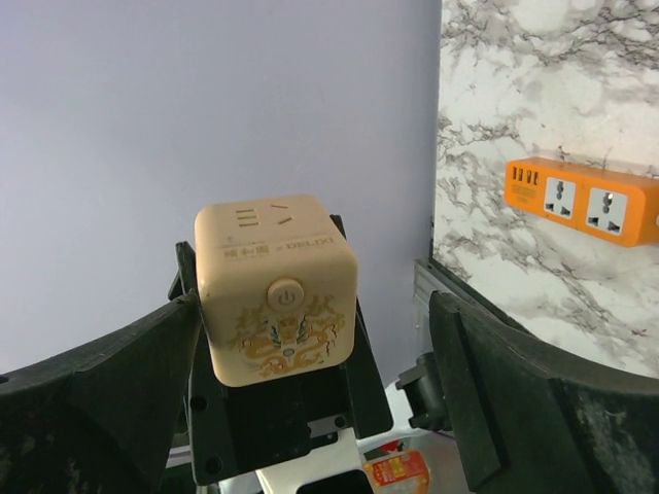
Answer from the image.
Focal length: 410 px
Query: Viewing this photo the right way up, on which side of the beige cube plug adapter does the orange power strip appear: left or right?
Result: Right
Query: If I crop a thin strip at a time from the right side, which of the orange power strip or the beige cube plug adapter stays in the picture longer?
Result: The beige cube plug adapter
